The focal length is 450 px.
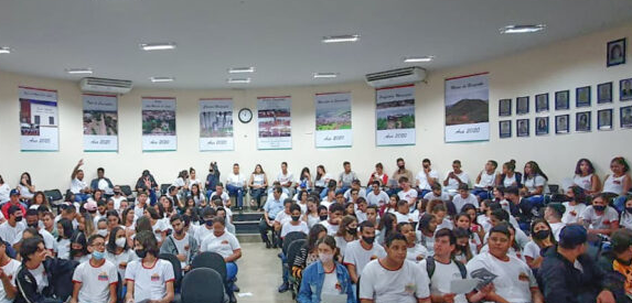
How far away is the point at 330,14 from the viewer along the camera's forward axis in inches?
301

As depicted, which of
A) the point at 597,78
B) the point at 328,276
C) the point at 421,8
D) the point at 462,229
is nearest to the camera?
the point at 328,276

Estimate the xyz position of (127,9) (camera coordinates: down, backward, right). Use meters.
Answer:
(-2.14, -6.50, -2.84)

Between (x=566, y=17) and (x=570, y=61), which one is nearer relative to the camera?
(x=566, y=17)

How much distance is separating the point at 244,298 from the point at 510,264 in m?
3.42

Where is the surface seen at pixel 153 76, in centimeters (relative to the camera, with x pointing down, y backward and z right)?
(-201, -1158, -436)

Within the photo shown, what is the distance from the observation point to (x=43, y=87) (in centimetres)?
1109

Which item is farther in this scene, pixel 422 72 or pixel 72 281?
pixel 422 72

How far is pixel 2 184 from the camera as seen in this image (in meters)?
9.50

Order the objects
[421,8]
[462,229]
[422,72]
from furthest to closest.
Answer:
1. [422,72]
2. [421,8]
3. [462,229]

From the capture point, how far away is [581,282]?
3923mm

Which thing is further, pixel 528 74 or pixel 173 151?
pixel 173 151

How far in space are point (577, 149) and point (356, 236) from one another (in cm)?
681

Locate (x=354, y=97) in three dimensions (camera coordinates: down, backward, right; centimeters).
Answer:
(-160, -1445, 101)

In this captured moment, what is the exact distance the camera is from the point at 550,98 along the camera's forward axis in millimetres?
11109

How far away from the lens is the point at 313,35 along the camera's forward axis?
8.83 m

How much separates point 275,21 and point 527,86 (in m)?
6.65

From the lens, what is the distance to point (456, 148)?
13.0 meters

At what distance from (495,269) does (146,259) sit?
3.07 meters

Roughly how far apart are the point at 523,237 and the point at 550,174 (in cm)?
536

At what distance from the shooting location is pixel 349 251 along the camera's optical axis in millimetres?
5018

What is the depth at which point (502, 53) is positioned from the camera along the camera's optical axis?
11683 mm

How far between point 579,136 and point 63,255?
33.2 ft
